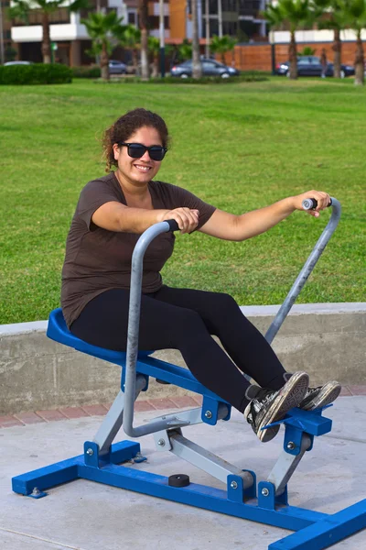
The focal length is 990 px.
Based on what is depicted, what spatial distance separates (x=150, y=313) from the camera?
151 inches

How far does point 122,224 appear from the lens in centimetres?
380

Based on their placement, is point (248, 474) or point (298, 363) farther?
point (298, 363)

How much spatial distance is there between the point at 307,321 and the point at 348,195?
705 cm

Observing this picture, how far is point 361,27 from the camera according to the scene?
4006 centimetres

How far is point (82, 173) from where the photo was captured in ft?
46.5

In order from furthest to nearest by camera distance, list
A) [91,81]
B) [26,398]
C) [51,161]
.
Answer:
1. [91,81]
2. [51,161]
3. [26,398]

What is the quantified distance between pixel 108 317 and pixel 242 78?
38630 mm

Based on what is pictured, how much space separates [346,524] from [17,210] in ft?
26.7

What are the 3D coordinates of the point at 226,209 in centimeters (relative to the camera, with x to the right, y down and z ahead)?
(49, -73, 1108)

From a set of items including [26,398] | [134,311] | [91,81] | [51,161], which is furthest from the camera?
[91,81]

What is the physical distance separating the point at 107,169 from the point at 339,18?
3942cm

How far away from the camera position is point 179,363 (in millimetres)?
5516

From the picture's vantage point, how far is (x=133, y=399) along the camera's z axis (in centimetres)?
378

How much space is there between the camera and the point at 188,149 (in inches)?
646

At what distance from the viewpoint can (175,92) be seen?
88.0ft

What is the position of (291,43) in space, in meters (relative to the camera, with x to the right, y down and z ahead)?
(5.08, -10.82, 46.28)

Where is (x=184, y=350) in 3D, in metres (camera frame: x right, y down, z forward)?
(0.01, 0.29, 3.76)

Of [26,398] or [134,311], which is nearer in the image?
[134,311]

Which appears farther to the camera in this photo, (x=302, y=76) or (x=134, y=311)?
(x=302, y=76)

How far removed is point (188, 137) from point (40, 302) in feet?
36.6

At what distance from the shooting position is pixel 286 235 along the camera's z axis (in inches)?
382

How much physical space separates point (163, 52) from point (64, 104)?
32080mm
